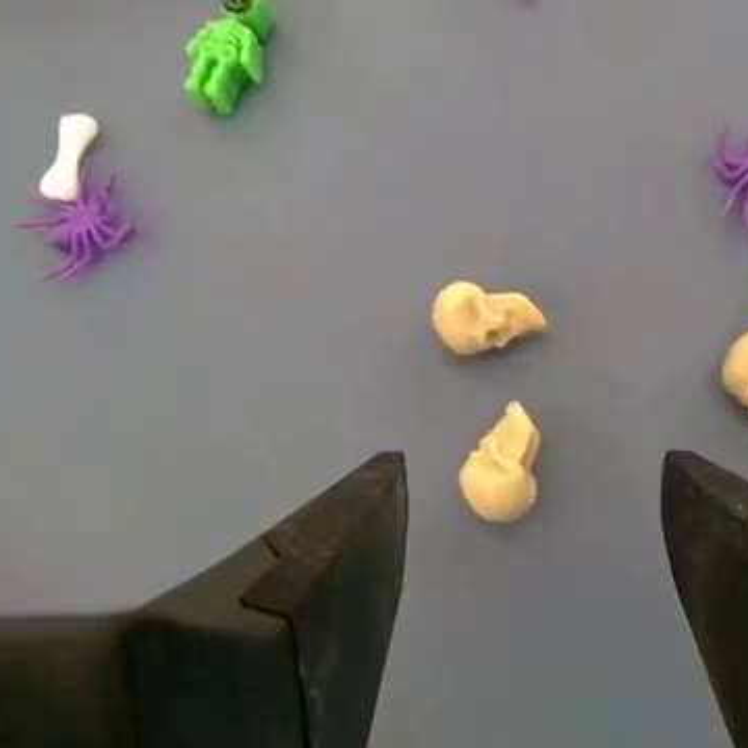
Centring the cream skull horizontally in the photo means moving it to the left.
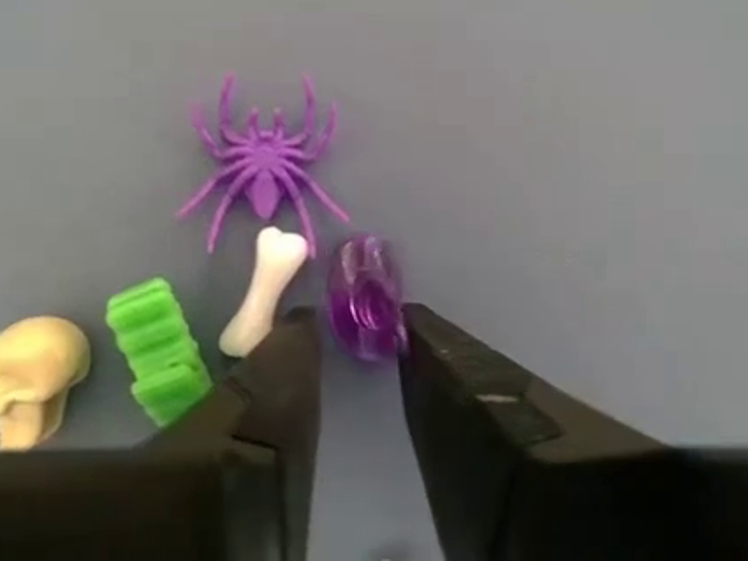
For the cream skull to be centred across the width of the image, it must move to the right.
